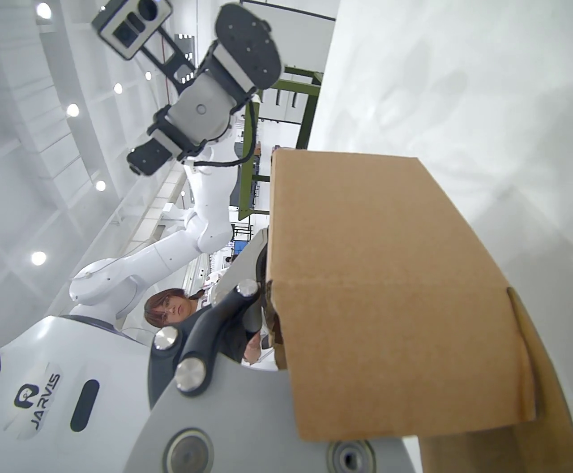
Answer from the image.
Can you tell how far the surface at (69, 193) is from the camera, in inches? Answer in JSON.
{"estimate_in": 152.1}

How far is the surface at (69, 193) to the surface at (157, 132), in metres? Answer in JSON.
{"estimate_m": 5.407}

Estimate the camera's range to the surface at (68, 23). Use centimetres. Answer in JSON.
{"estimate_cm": 304.5}

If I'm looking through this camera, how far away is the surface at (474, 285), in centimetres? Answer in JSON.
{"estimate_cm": 6.7}

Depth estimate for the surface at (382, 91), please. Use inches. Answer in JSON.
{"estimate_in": 10.2}

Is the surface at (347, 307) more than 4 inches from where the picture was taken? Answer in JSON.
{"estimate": false}

